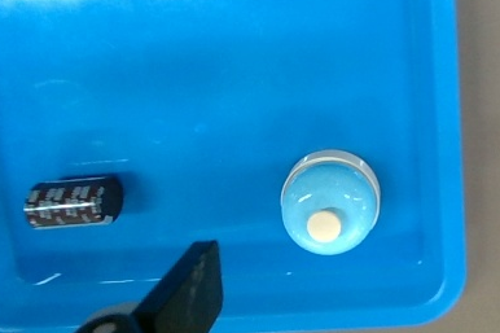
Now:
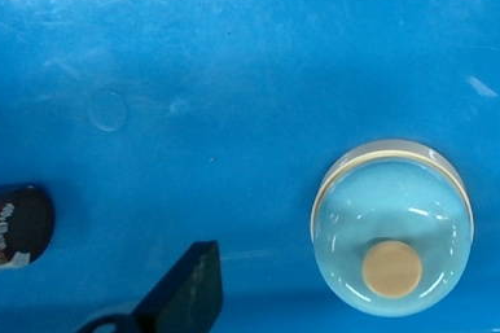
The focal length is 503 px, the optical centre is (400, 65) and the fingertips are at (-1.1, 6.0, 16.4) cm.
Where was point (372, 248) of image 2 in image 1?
[313, 214]
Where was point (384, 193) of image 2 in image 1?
[322, 183]
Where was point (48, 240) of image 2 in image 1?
[121, 207]
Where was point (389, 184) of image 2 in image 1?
[324, 177]
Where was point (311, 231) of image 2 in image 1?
[281, 204]
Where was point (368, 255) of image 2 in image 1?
[311, 218]
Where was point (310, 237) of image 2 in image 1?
[281, 208]
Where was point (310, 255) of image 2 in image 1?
[281, 220]
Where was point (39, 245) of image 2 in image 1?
[116, 211]
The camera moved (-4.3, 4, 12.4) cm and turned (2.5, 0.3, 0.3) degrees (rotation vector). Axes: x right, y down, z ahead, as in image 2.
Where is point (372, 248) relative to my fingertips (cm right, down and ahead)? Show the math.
In image 1: (313, 214)
Lens distortion: small
With the camera's turn undone = (313, 214) rotated by (-2.5, -0.3, -0.3) degrees = (310, 239)
Parallax in x = 310 - 372 = -62 px
Pixels from centre = 310 - 400 = -90 px
Depth = (focal length * move right - pixels from centre * move ahead) / parallax = (503 * (-4.3) - (-90) * 12.4) / (-62) = (-2162.9 - (-1116)) / (-62) = -1046.9 / (-62) = 16.9 cm
Right of the camera = (x - centre x) * depth / focal length = (372 - 400) * 16.9 / 503 = -0.9 cm
Down from the camera = (y - centre y) * depth / focal length = (248 - 65) * 16.9 / 503 = 6.1 cm
Offset = (right, down, depth) - fingertips = (-0.9, 6.1, 16.9) - (-1.1, 6.0, 16.4) = (0.2, 0.1, 0.5) cm
Between the fingers? yes
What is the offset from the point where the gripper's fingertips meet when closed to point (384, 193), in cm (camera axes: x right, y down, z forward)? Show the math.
In image 1: (322, 183)
Lens distortion: small
With the camera's turn undone = (322, 183) rotated by (-2.5, -0.3, -0.3) degrees = (319, 207)
Parallax in x = 319 - 384 = -65 px
Pixels from centre = 319 - 400 = -81 px
Depth = (focal length * move right - pixels from centre * move ahead) / parallax = (503 * (-4.3) - (-81) * 12.4) / (-65) = (-2162.9 - (-1004.4)) / (-65) = -1158.5 / (-65) = 17.8 cm
Right of the camera = (x - centre x) * depth / focal length = (384 - 400) * 17.8 / 503 = -0.6 cm
Down from the camera = (y - centre y) * depth / focal length = (193 - 65) * 17.8 / 503 = 4.5 cm
Offset = (right, down, depth) - fingertips = (-0.6, 4.5, 17.8) - (-1.1, 6.0, 16.4) = (0.5, -1.5, 1.4) cm
Between the fingers? no
